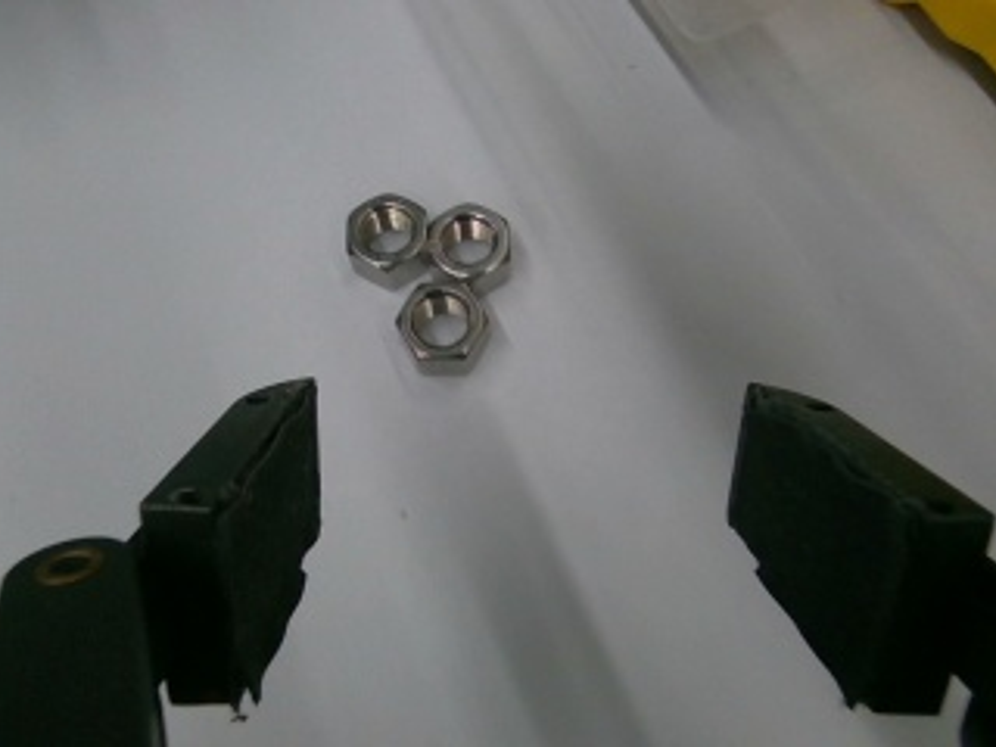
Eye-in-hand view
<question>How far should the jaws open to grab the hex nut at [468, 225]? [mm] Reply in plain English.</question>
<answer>Just about 21 mm.</answer>
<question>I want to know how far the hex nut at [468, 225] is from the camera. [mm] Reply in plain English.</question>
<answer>The depth is 183 mm.</answer>
